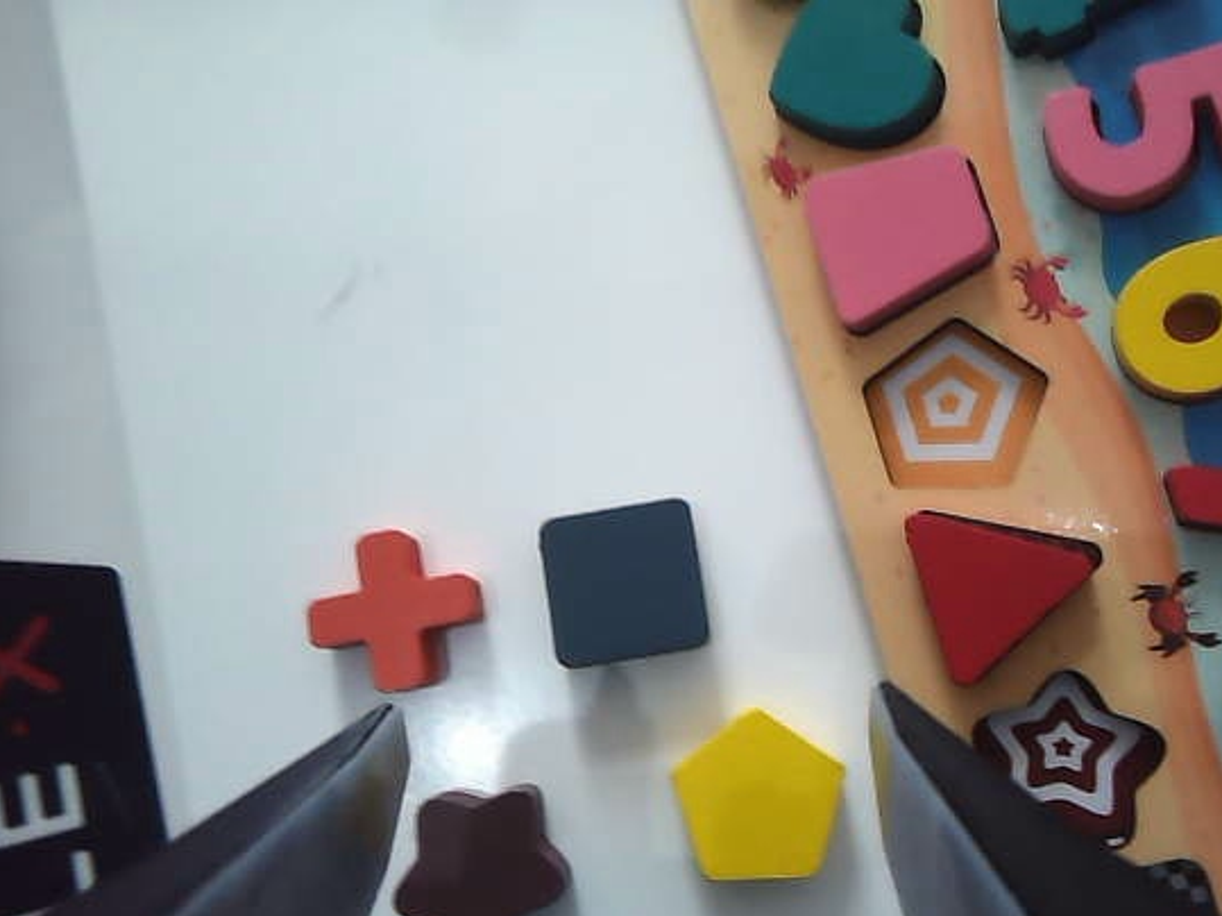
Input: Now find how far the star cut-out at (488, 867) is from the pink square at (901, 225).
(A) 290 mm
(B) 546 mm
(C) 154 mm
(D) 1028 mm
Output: (C)
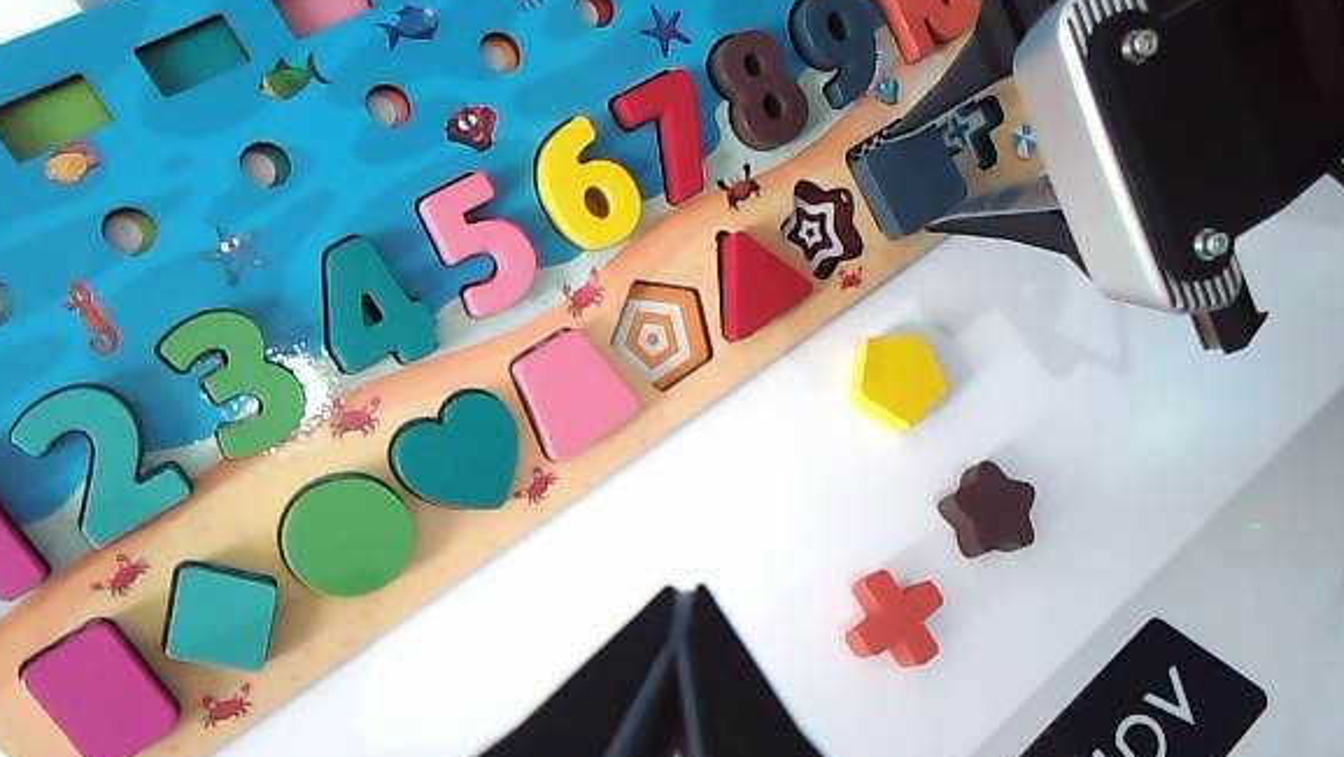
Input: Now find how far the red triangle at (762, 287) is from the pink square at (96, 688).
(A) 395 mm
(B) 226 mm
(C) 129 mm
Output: (B)
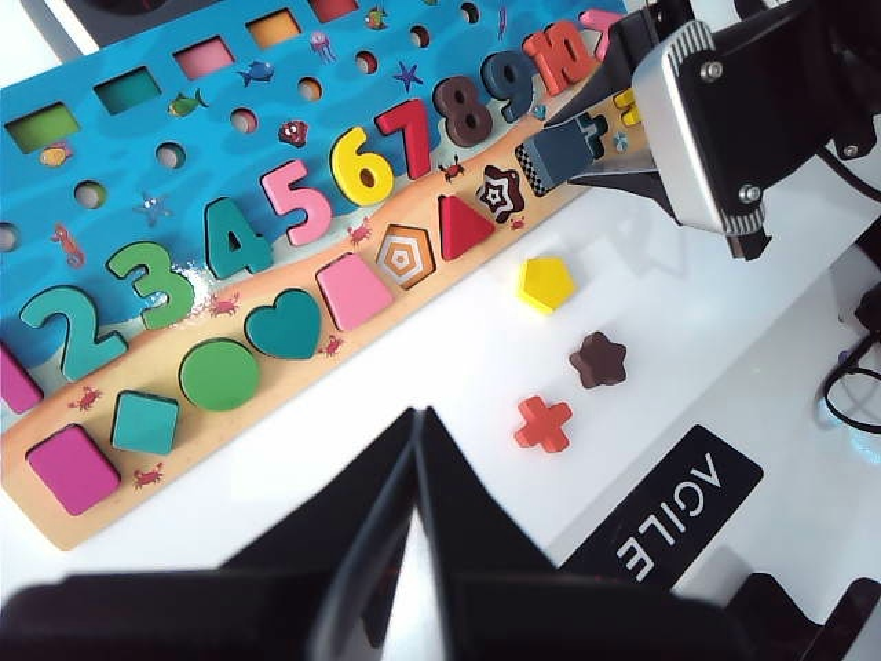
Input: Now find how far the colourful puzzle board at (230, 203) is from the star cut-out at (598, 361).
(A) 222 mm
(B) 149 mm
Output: (A)
